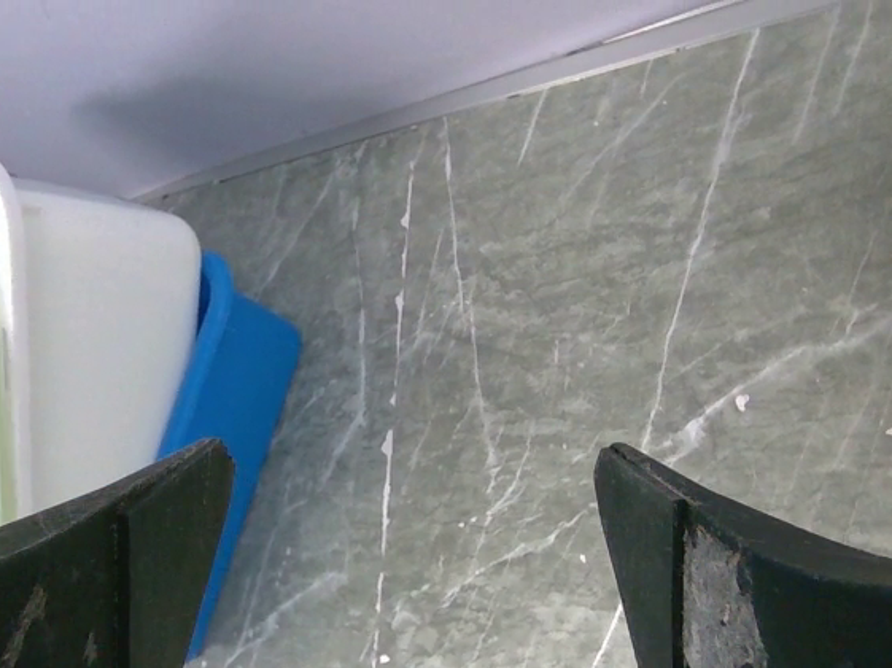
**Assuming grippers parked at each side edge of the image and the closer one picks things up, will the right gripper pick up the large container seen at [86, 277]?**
no

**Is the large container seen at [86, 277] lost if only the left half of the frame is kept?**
no

